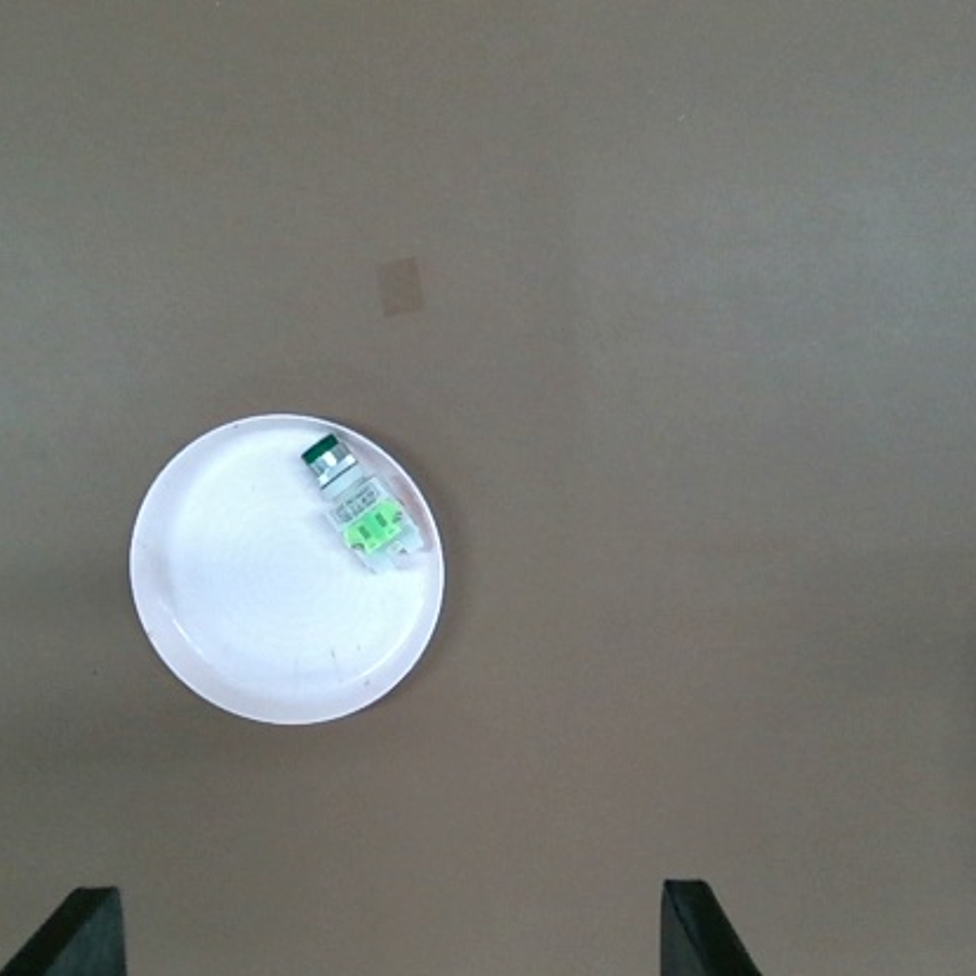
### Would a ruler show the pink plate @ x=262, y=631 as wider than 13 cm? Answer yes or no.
Yes.

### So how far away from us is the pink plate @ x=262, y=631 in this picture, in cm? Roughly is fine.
56 cm.

